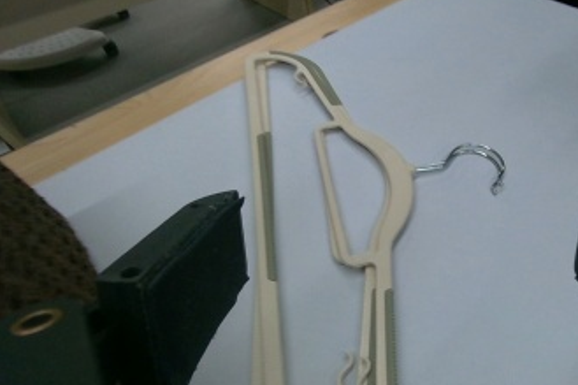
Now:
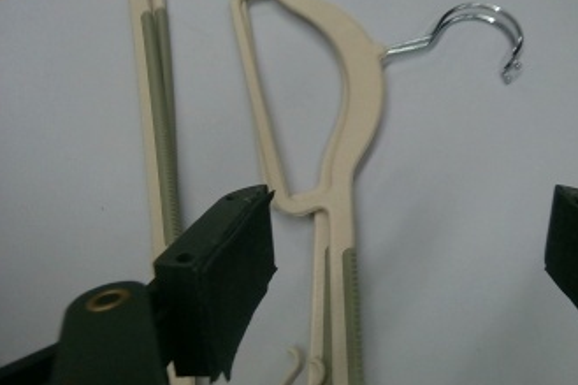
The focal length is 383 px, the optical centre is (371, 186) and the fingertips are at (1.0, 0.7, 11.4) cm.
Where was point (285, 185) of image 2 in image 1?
[347, 248]
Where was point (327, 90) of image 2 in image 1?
[376, 191]
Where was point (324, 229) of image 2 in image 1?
[372, 277]
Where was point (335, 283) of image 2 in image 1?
[379, 311]
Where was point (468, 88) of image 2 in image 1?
[469, 196]
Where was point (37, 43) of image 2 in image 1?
[186, 149]
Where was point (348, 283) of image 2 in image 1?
[388, 310]
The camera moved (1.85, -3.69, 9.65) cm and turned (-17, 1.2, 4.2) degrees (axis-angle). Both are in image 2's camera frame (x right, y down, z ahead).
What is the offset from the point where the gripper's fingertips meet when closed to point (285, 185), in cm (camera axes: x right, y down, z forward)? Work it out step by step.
In image 1: (347, 248)
Lens distortion: small
Without the rotation = (347, 248) rotated by (17, -1.2, -4.2) degrees = (339, 136)
Disparity in x = 339 - 285 = 54 px
Pixels from centre = 339 - 371 = -32 px
Depth = (focal length × move right - pixels from centre × move ahead) / disparity = (383 × 1.85 - (-32) × 9.65) / 54 = (708.55 - (-308.8)) / 54 = 1017.35 / 54 = 18.8 cm
Right of the camera = (x - centre x) × depth / focal length = (285 - 371) × 18.8 / 383 = -4.2 cm
Down from the camera = (y - centre y) × depth / focal length = (185 - 186) × 18.8 / 383 = 0.0 cm
From the fingertips = (right, down, depth) - fingertips = (-4.2, 0.0, 18.8) - (1.0, 0.7, 11.4) = (-5.2, -0.7, 7.4) cm
Between the fingers? no
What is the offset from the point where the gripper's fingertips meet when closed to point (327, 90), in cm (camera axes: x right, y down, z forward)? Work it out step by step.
In image 1: (376, 191)
Lens distortion: small
Without the rotation = (376, 191) rotated by (17, -1.2, -4.2) degrees = (364, 74)
Disparity in x = 364 - 327 = 37 px
Pixels from centre = 364 - 371 = -7 px
Depth = (focal length × move right - pixels from centre × move ahead) / disparity = (383 × 1.85 - (-7) × 9.65) / 37 = (708.55 - (-67.55)) / 37 = 776.1 / 37 = 21.0 cm
Right of the camera = (x - centre x) × depth / focal length = (327 - 371) × 21.0 / 383 = -2.4 cm
Down from the camera = (y - centre y) × depth / focal length = (90 - 186) × 21.0 / 383 = -5.3 cm
From the fingertips = (right, down, depth) - fingertips = (-2.4, -5.3, 21.0) - (1.0, 0.7, 11.4) = (-3.4, -6.0, 9.6) cm
Between the fingers? no
